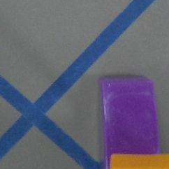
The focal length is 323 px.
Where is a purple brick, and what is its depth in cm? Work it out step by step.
Pixel: (129, 115)
Edges: (104, 147), (159, 145)
Apparent span = √((159 - 104)² + (147 - 145)²) = 55 px
Actual span ≈ 3.1 cm
Depth = focal length × actual span / apparent span = 323 × 3.1 / 55 = 18.2 cm
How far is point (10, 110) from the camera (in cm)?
20.4
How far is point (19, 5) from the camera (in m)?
0.20
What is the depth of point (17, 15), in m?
0.20
